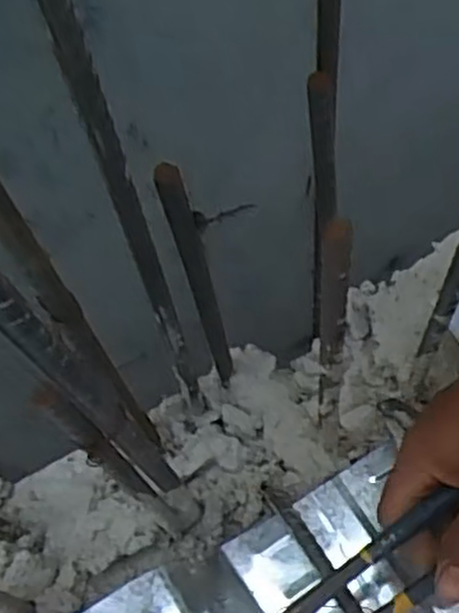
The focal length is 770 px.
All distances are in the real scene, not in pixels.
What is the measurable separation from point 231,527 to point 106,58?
3.567 feet

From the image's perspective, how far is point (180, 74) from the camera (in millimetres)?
1499

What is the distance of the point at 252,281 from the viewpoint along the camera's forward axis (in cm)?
193.5

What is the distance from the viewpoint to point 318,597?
1.242 ft

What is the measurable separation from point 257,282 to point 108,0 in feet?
2.57

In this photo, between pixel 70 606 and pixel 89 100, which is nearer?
pixel 89 100

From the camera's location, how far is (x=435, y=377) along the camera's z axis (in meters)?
0.50

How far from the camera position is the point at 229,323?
6.489ft

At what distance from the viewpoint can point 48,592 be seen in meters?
0.46

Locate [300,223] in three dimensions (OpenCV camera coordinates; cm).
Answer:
(17.5, -19.1, 186.7)

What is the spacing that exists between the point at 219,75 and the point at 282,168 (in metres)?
0.29

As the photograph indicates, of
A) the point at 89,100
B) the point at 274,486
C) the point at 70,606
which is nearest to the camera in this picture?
the point at 89,100

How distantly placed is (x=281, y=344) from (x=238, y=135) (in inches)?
24.62

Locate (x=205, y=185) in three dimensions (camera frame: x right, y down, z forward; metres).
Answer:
(-0.041, -0.249, 1.715)

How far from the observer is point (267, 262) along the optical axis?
6.294 feet

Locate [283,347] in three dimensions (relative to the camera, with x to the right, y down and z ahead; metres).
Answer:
(0.150, 0.114, 2.083)

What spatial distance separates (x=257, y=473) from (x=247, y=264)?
139.9cm

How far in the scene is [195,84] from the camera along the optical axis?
1.53 m

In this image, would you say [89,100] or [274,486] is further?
[274,486]

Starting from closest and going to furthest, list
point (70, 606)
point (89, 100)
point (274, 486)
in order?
point (89, 100) < point (70, 606) < point (274, 486)

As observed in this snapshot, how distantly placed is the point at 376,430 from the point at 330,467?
0.133 feet

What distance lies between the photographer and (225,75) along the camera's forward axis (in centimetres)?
154.2
